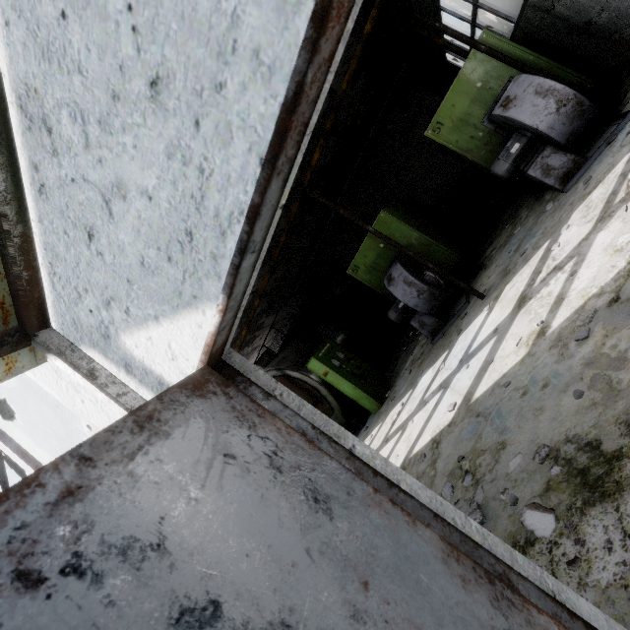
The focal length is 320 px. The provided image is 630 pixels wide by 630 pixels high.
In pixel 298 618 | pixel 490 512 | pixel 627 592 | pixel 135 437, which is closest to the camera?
pixel 298 618

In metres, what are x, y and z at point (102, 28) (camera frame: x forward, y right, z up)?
(0.76, -0.51, 0.69)

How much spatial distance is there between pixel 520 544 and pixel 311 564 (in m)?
2.39

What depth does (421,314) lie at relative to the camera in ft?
26.3

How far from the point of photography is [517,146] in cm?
609

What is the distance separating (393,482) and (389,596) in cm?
37

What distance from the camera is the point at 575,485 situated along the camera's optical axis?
2.14 meters

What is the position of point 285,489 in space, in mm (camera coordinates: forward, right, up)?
(837, -77, -464)

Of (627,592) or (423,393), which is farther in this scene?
(423,393)

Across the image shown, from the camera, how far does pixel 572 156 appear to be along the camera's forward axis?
18.7 feet

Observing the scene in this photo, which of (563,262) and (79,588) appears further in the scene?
(563,262)

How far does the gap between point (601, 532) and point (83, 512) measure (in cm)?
258

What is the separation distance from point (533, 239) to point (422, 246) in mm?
2778

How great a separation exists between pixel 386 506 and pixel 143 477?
2.26 feet

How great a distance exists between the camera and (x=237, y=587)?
61 cm

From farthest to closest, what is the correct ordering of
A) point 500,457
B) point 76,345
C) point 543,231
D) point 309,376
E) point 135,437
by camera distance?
point 309,376
point 543,231
point 500,457
point 76,345
point 135,437

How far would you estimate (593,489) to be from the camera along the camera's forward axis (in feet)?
6.60

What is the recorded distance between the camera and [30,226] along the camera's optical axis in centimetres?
108

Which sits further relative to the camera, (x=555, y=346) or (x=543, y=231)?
(x=543, y=231)

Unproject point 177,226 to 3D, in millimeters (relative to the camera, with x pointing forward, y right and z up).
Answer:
(904, -394, 253)

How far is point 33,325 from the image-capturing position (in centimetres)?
122

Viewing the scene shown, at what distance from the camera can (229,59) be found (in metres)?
0.67

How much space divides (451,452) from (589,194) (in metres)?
4.43
